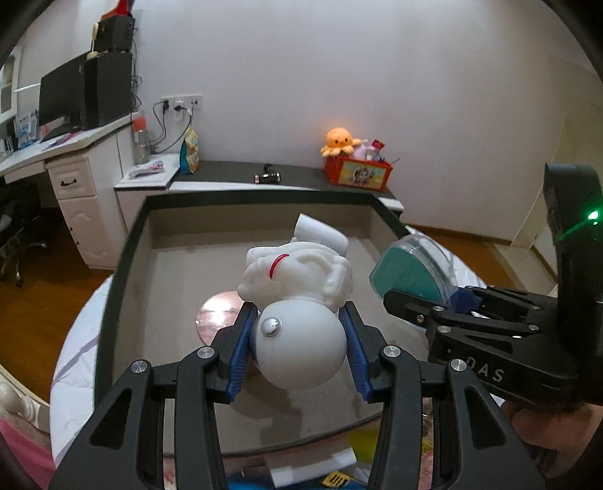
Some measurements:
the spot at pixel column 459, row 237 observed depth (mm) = 1849
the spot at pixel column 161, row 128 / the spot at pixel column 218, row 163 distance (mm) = 406
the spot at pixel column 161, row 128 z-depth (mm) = 1003
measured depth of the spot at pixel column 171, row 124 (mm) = 1004
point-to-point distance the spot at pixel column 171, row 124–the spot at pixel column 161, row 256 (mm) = 1168
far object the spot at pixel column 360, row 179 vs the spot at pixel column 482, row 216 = spot at pixel column 482, row 216
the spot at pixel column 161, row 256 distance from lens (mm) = 219
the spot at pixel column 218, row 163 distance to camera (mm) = 1168
